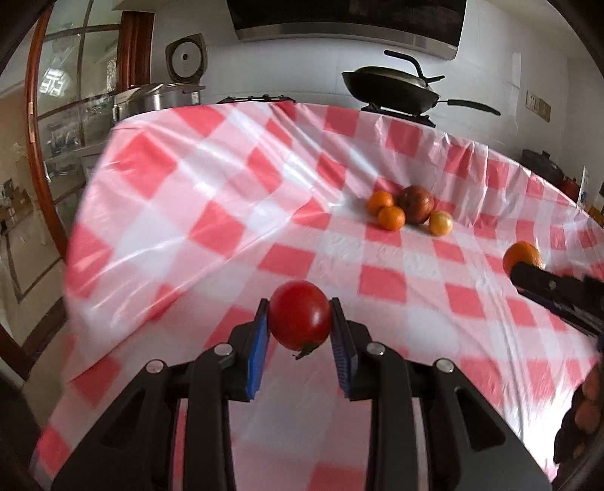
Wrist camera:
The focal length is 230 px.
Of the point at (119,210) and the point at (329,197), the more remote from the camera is the point at (329,197).
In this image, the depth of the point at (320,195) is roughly thirty-seven centimetres.
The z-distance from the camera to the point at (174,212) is twenty-one centimetres.
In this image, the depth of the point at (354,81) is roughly fifty-two centimetres.
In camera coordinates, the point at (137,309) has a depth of seventeen centimetres.
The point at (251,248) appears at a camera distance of twenty-nine centimetres.
